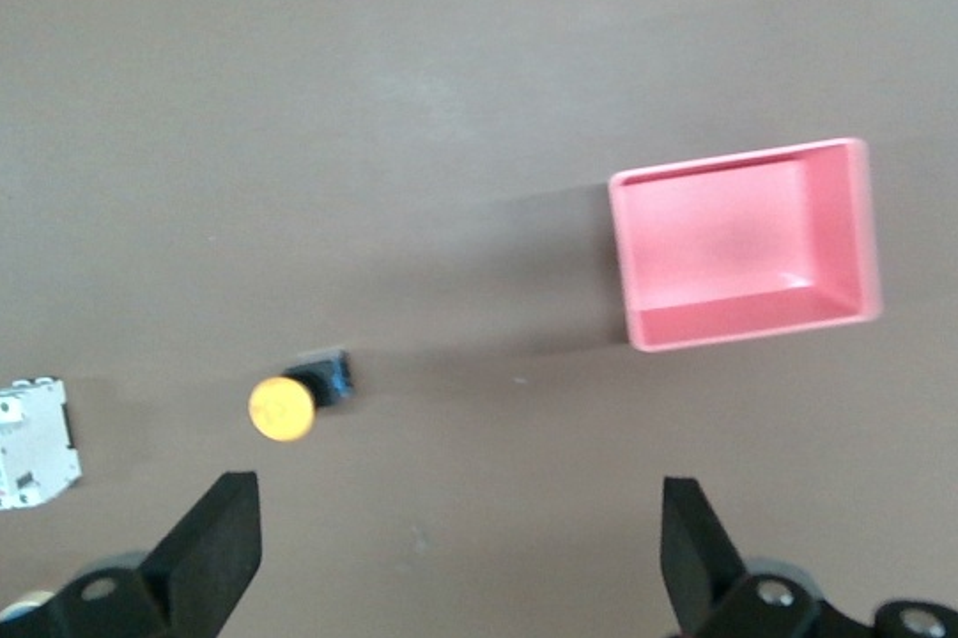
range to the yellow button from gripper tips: 0.279 metres.
